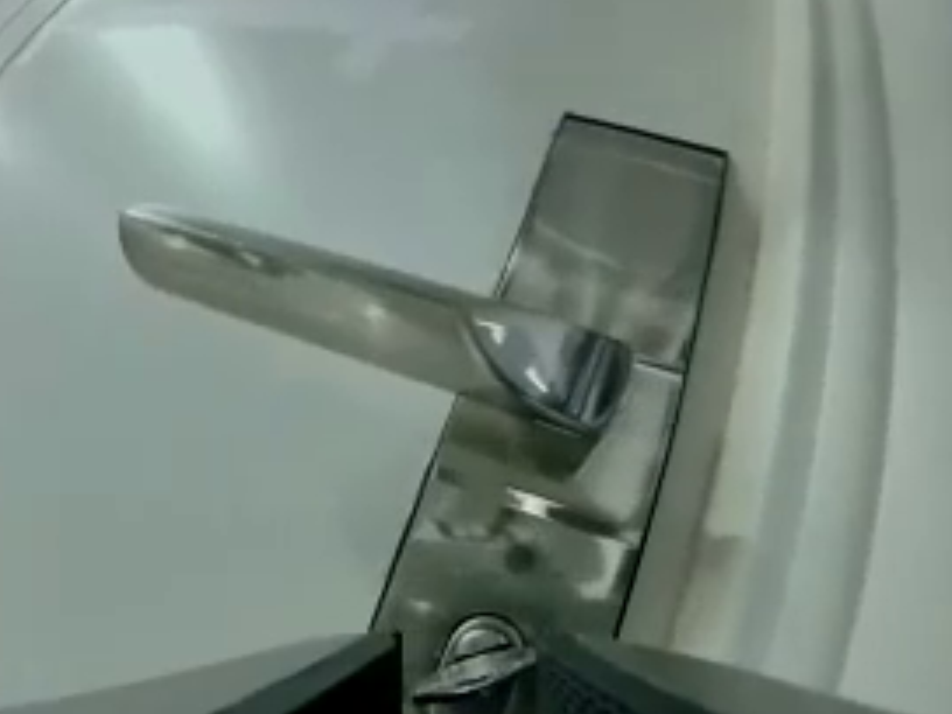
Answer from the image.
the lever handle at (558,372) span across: 0.7 inches
